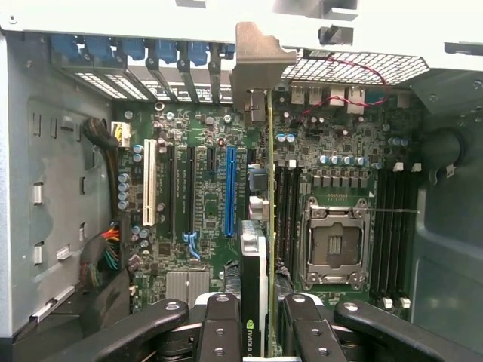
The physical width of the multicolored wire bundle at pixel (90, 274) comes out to 1.4 centimetres.
